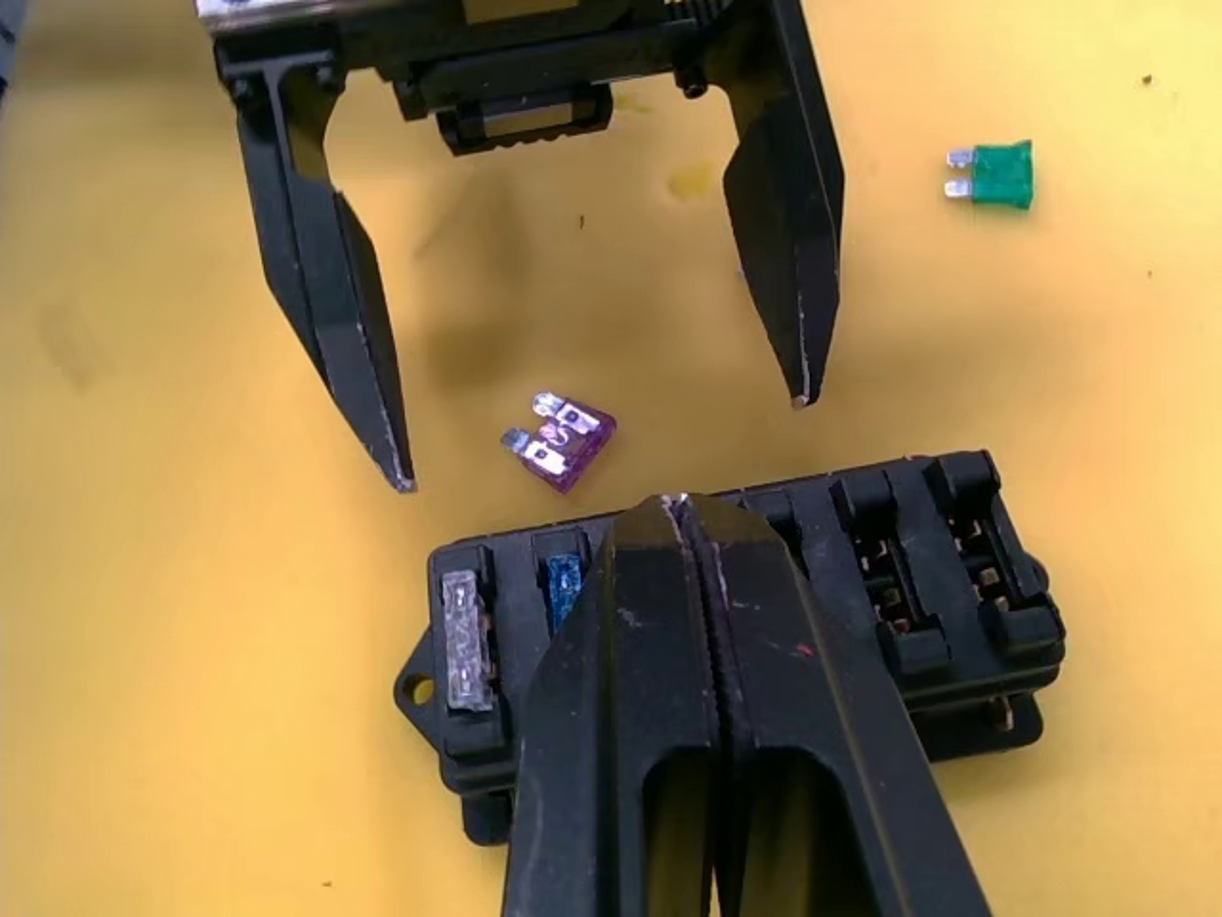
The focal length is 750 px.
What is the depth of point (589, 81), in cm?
14.7
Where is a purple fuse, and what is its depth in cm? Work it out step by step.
Pixel: (564, 442)
Endpoints: (531, 469), (582, 405)
Size in the image = √((582 - 531)² + (469 - 405)²) = 82 px
True size ≈ 1.7 cm
Depth = focal length × true size / size in the image = 750 × 1.7 / 82 = 15.5 cm
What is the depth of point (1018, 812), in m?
0.120
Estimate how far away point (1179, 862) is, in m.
0.116
